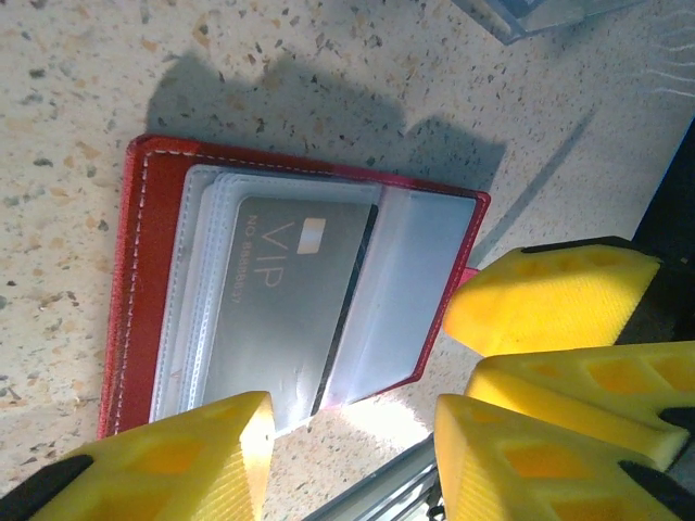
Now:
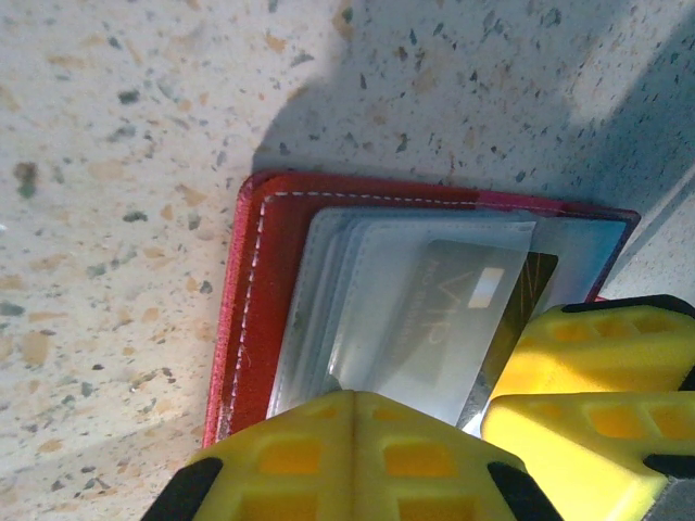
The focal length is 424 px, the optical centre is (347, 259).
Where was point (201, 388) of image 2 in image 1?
[101, 314]
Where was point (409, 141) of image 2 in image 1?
[266, 125]
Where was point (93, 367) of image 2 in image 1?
[8, 283]
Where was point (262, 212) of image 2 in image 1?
[145, 164]
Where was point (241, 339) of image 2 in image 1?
[134, 266]
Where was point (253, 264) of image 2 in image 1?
[141, 205]
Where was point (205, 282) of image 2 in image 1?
[102, 221]
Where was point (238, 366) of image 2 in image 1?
[133, 289]
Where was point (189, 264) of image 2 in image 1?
[88, 204]
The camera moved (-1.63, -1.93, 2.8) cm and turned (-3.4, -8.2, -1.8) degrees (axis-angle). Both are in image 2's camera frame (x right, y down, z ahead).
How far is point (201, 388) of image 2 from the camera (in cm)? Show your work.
Match in image 1: (101, 314)
Lens distortion: small
Without the rotation = (101, 314) rotated by (3.4, 8.2, 1.8) degrees = (176, 279)
Disparity in y = 279 − 388 = -109 px
Pixels from centre = 279 − 259 = 20 px
Depth = (focal length × move down − pixels from centre × move ahead) / disparity = (424 × (-1.93) − 20 × 2.8) / (-109) = (-818.32 − 56) / (-109) = -874.32 / (-109) = 8.0 cm
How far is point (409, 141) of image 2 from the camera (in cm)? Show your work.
Match in image 1: (266, 125)
Lens distortion: small
Without the rotation = (266, 125) rotated by (3.4, 8.2, 1.8) degrees = (331, 98)
Disparity in x = 331 − 409 = -78 px
Pixels from centre = 331 − 347 = -16 px
Depth = (focal length × move right − pixels from centre × move ahead) / disparity = (424 × (-1.63) − (-16) × 2.8) / (-78) = (-691.12 − (-44.8)) / (-78) = -646.32 / (-78) = 8.3 cm
